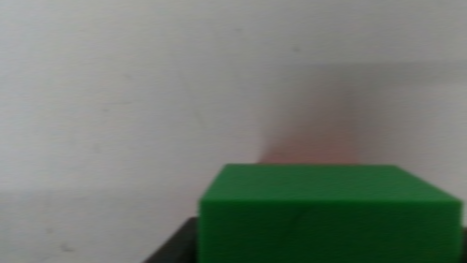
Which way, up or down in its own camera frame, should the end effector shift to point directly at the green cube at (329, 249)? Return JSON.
{"estimate": "up"}
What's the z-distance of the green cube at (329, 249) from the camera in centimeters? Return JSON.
{"estimate_cm": 10.1}
